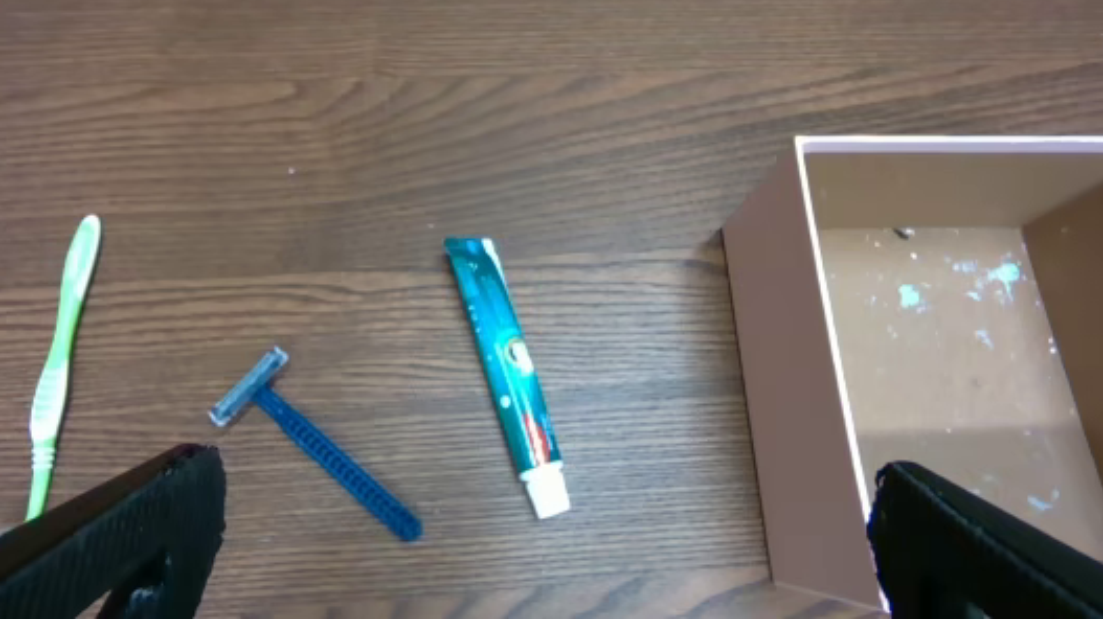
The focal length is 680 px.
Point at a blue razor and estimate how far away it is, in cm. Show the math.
Pixel: (252, 390)
Edges: (242, 381), (398, 536)
Size in the image = √((398 − 242)² + (536 − 381)²) = 220 px
True size ≈ 10.5 cm
Distance = focal length × true size ÷ size in the image = 680 × 10.5 ÷ 220 = 32.5 cm
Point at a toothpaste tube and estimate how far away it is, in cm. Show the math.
Pixel: (511, 379)
Edges: (466, 239), (555, 514)
Size in the image = √((555 − 466)² + (514 − 239)²) = 289 px
True size ≈ 14.3 cm
Distance = focal length × true size ÷ size in the image = 680 × 14.3 ÷ 289 = 33.6 cm
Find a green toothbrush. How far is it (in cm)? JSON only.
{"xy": [51, 390], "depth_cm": 32.6}
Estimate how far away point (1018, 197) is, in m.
0.36
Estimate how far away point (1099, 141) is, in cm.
30.7
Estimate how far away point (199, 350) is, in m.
0.34
